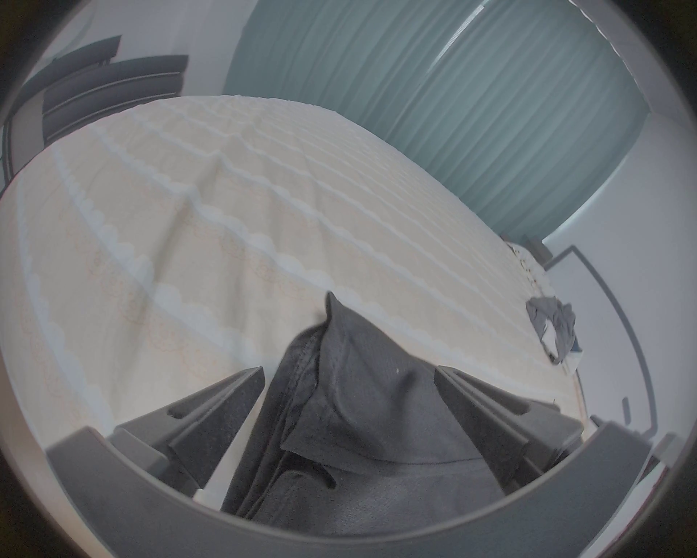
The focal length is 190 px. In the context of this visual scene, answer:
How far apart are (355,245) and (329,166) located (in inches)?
7.68

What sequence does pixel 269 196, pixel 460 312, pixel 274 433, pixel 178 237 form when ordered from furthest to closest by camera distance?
pixel 460 312
pixel 269 196
pixel 178 237
pixel 274 433

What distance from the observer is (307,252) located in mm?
163

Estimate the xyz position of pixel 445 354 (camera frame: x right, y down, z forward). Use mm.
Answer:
(103, 78, 176)

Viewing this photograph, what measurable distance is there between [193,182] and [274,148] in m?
0.165

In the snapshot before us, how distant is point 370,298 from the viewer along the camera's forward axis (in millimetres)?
170

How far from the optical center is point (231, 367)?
0.288 feet

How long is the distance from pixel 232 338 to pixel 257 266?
5.5 centimetres

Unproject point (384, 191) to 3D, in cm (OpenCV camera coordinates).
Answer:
(7.5, -17.6, 35.5)

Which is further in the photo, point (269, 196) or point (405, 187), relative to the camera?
point (405, 187)

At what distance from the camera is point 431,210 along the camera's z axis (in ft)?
1.502

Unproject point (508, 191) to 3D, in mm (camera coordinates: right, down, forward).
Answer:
(1295, -697, 1133)

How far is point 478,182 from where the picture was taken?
1.190 meters

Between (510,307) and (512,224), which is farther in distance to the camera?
(512,224)

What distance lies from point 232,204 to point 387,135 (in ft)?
4.926

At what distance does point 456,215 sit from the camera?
0.623 metres

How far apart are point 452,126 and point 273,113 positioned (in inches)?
51.20

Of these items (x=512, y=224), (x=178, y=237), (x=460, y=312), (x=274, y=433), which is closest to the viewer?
(x=274, y=433)

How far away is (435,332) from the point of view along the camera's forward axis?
0.187 meters

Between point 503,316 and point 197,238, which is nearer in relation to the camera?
point 197,238

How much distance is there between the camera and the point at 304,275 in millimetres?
148

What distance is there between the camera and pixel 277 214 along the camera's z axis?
0.172 meters

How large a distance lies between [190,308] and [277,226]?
0.101 meters
